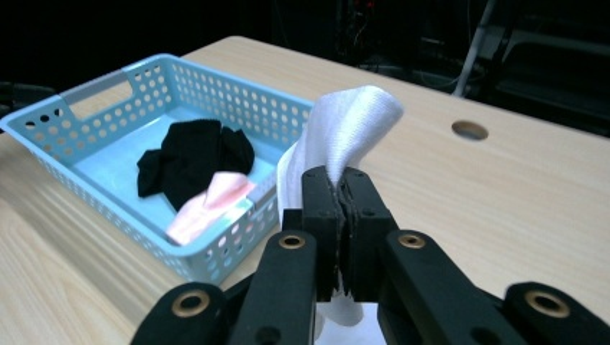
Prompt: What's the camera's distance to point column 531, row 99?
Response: around 93.2 centimetres

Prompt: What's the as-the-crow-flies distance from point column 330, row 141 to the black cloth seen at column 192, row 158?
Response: around 28.2 centimetres

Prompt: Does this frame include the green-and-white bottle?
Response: nope

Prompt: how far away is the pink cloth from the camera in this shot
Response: around 30.9 centimetres

